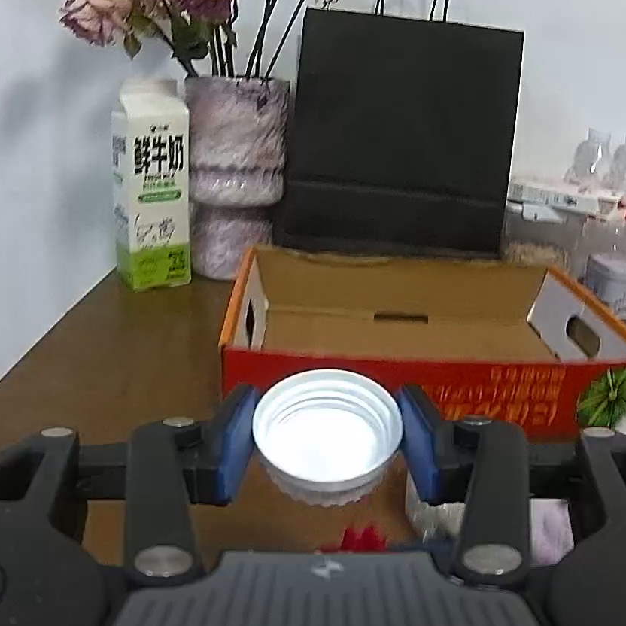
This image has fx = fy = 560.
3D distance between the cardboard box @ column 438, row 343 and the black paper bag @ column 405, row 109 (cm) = 25.9
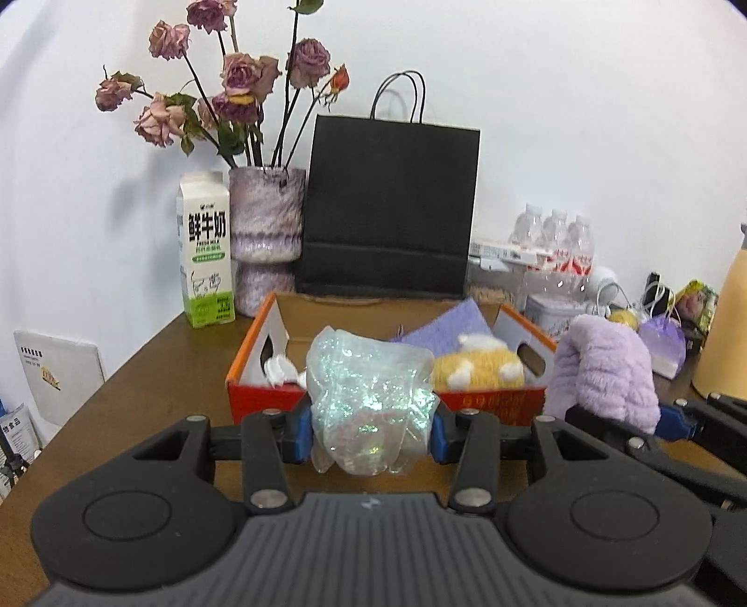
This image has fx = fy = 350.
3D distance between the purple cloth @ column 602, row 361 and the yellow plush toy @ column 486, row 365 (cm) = 17.7
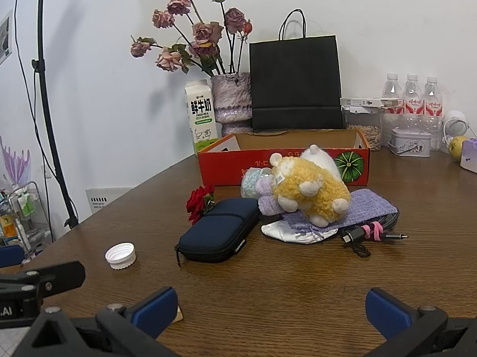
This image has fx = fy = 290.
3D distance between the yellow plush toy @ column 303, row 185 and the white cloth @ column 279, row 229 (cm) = 8.5
